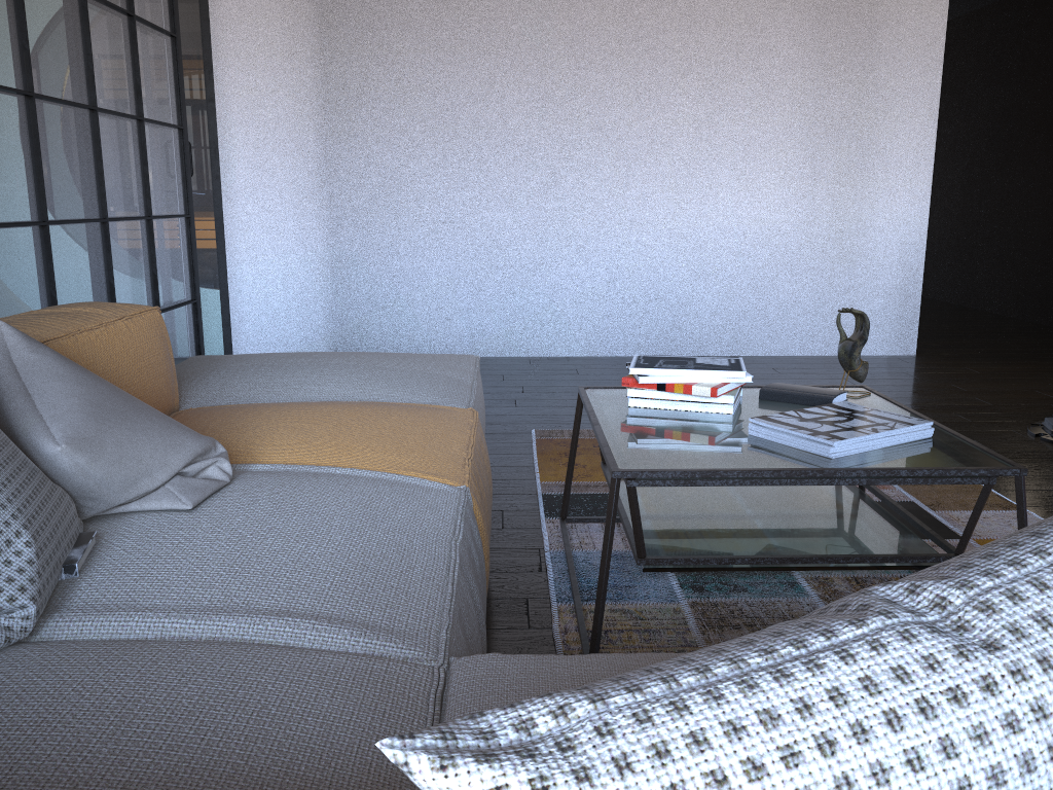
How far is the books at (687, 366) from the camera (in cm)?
219.2
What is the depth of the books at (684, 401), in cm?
221.2
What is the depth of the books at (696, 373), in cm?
219.5
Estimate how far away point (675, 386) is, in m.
2.17
